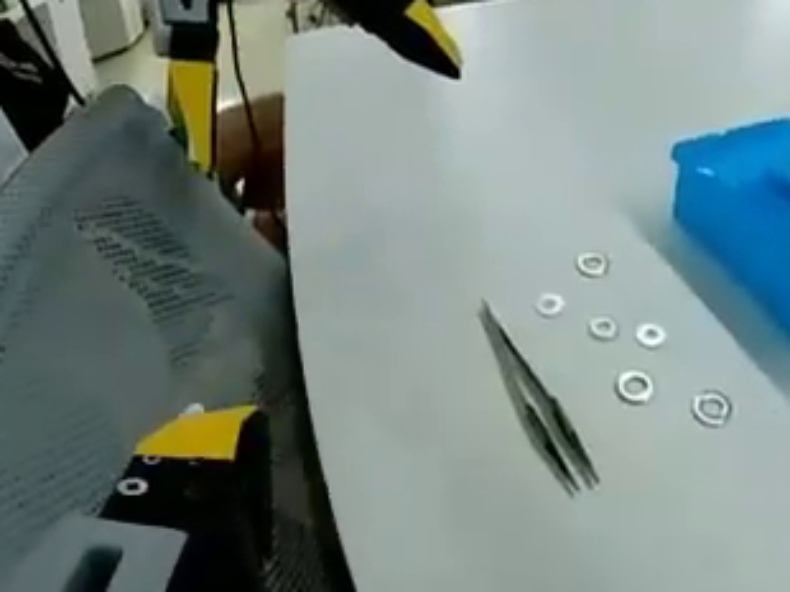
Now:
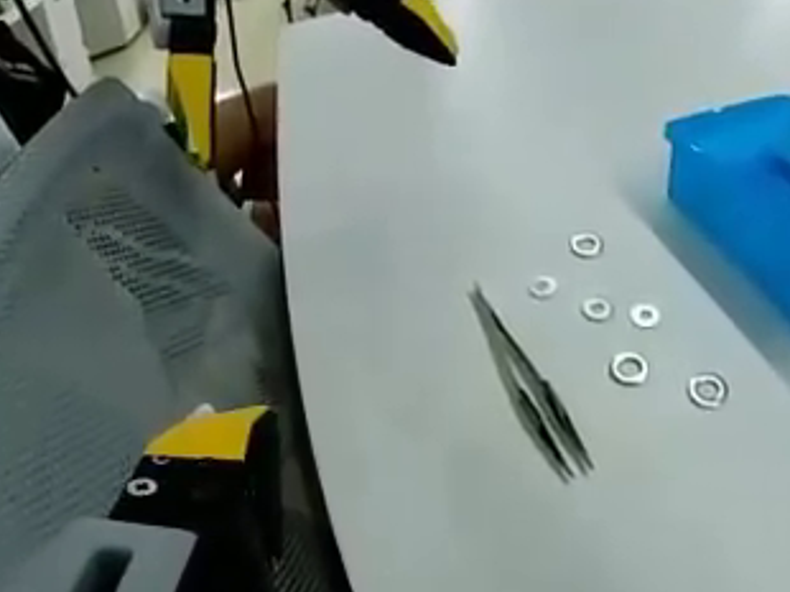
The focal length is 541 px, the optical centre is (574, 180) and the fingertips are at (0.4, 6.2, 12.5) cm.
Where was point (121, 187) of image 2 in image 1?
[130, 195]
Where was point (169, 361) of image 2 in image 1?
[174, 366]
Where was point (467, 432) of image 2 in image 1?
[474, 447]
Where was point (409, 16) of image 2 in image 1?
[413, 28]
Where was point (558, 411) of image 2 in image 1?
[565, 427]
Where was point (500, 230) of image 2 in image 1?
[506, 248]
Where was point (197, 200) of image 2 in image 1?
[198, 206]
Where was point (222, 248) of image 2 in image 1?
[224, 255]
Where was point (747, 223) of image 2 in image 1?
[753, 244]
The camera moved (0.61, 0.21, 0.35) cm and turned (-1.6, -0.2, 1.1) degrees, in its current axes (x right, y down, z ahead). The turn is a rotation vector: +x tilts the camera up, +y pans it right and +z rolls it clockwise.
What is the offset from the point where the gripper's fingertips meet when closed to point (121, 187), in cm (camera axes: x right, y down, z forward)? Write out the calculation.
Same point in image 1: (130, 195)
Lens distortion: too large to triangulate
Depth ~ 20.7 cm
Right of the camera ~ -23.5 cm
Down from the camera ~ 0.4 cm
From the fingertips = (right, down, depth) - fingertips = (-23.5, 0.4, 20.7) - (0.4, 6.2, 12.5) = (-23.9, -5.8, 8.2) cm
Would the fingertips close on that exact spot? no
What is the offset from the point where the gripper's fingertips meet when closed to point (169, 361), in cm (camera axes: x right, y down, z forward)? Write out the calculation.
Same point in image 1: (174, 366)
Lens distortion: too large to triangulate
Depth ~ 19.8 cm
Right of the camera ~ -19.8 cm
Down from the camera ~ 8.8 cm
From the fingertips = (right, down, depth) - fingertips = (-19.8, 8.8, 19.8) - (0.4, 6.2, 12.5) = (-20.2, 2.6, 7.3) cm
Would the fingertips close on that exact spot? no
